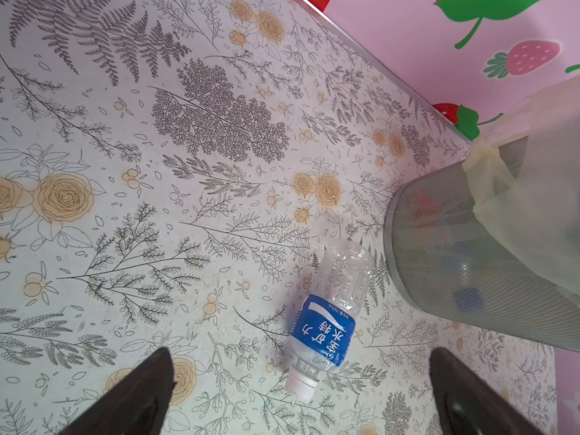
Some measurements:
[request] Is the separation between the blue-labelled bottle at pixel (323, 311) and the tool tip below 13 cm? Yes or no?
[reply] No.
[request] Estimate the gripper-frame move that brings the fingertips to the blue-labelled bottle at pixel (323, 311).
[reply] Right 2.1 cm; down 11.3 cm; forward 13.2 cm.
